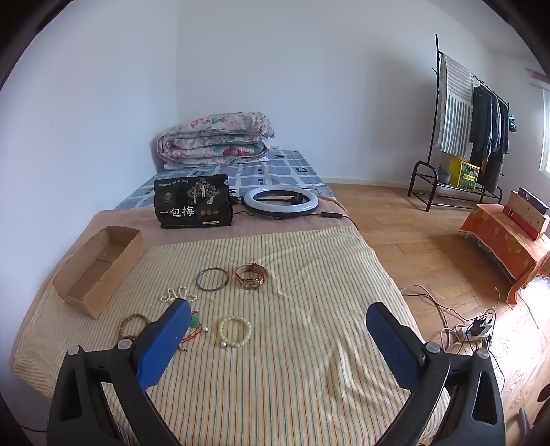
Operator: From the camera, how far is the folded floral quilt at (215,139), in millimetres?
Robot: The camera sees the folded floral quilt at (215,139) at a depth of 1159 mm.
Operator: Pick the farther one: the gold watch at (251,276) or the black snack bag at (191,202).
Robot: Of the pair the gold watch at (251,276) and the black snack bag at (191,202), the one farther out is the black snack bag.
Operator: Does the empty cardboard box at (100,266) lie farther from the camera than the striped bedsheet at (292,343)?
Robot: Yes
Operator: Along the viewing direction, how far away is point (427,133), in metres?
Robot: The camera is separated from point (427,133) by 1.559 m.
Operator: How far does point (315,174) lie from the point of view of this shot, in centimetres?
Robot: The estimated depth of point (315,174) from the camera is 108.4 cm.
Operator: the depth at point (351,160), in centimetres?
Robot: From the viewpoint of this photo, point (351,160) is 176.2 cm away.
